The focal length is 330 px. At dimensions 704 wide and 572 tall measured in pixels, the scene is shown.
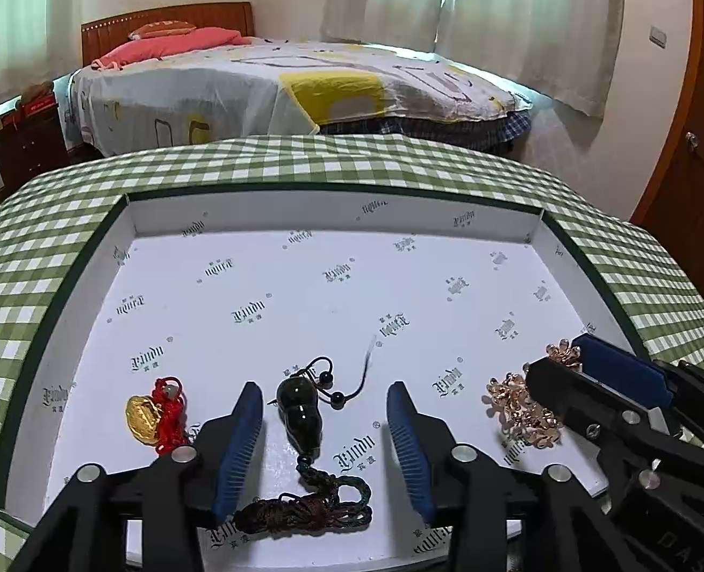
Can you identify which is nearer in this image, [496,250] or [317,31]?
[496,250]

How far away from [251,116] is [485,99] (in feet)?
3.072

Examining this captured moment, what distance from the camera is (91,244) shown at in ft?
0.485

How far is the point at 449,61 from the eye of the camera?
137.8cm

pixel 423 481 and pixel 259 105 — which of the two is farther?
pixel 259 105

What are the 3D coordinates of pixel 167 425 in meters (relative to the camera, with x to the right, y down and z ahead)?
(-0.072, 0.055, 0.108)

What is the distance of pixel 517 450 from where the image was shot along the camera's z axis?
12.9 cm

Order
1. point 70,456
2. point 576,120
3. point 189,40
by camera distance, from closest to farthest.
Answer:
point 70,456 → point 576,120 → point 189,40

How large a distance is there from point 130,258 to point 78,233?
0.086 m

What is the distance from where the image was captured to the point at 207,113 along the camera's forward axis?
1.629 ft

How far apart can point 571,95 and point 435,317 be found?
1579mm

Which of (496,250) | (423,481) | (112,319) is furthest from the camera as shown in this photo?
(496,250)

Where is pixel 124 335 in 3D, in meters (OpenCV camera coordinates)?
(-0.120, 0.025, 0.144)

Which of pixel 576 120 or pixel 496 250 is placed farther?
pixel 576 120

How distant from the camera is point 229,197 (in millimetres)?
204

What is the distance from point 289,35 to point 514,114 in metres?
1.751

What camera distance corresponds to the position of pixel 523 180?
456mm

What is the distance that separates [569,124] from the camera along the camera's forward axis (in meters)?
1.195

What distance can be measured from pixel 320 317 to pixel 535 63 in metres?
1.633

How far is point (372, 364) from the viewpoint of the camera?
0.156 metres

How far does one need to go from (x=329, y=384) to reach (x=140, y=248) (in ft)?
0.529

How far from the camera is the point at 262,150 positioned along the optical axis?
34.2 centimetres

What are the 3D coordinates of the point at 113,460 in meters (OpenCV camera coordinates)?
(-0.099, 0.072, 0.097)
